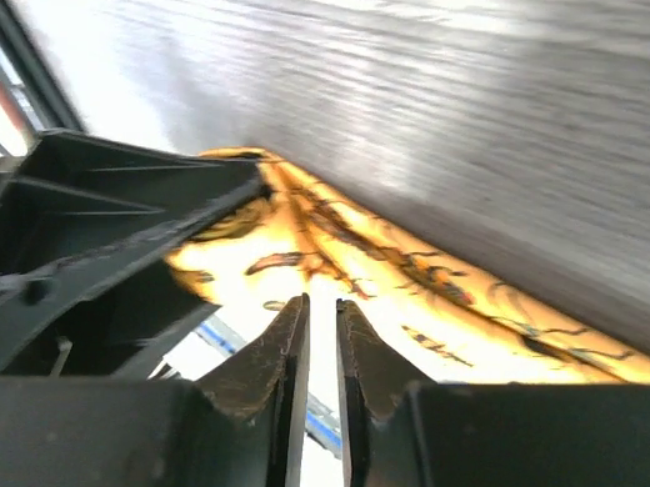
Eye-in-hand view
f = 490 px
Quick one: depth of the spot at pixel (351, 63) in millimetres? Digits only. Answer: 120
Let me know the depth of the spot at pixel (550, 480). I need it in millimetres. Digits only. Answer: 30
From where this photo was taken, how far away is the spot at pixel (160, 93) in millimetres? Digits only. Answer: 210
